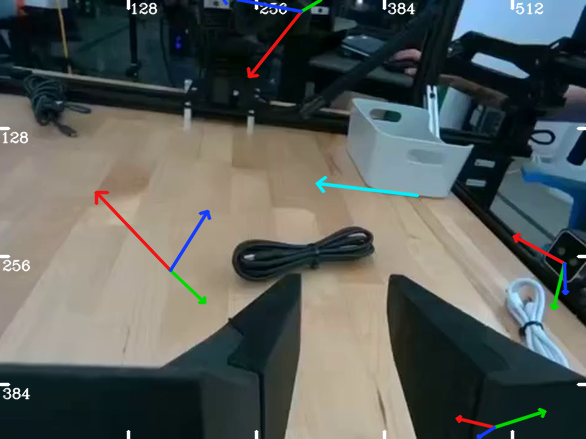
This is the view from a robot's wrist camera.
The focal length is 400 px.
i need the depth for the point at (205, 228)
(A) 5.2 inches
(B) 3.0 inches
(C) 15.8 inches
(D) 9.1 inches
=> C
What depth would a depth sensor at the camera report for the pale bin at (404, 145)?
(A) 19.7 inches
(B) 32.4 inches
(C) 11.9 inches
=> A
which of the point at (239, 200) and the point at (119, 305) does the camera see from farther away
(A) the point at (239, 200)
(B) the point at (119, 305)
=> A
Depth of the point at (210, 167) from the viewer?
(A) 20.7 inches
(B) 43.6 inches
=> A
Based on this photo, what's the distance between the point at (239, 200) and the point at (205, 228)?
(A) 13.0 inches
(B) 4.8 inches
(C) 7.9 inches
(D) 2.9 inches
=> D
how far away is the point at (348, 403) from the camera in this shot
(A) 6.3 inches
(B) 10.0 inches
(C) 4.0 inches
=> B
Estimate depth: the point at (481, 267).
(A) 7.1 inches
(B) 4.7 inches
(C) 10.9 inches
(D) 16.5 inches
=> D
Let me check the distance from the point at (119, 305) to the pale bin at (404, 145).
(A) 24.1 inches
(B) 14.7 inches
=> B
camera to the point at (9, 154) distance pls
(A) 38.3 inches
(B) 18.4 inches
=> B
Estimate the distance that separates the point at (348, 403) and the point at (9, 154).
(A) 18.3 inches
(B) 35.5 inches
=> A
